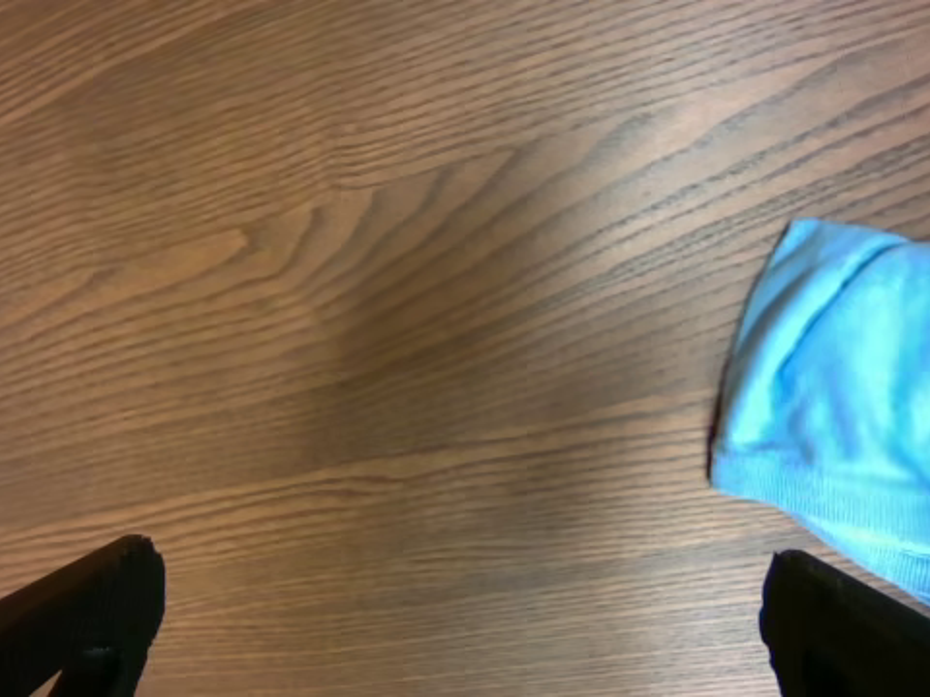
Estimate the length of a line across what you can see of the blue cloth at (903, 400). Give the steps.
Physical size ≈ 14.7 cm
Endpoints: (897, 584), (910, 243)
Size in pixels = √((910 − 897)² + (584 − 243)²) = 341 px
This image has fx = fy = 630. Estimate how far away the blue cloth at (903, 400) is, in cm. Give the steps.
Distance = focal length × physical size / size in pixels = 630 × 14.7 / 341 = 27.2 cm
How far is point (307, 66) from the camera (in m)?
0.275
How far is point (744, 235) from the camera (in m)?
0.258
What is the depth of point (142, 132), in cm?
29.3
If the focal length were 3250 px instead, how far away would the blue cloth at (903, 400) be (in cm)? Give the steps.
Distance = focal length × physical size / size in pixels = 3250 × 14.7 / 341 = 140.1 cm
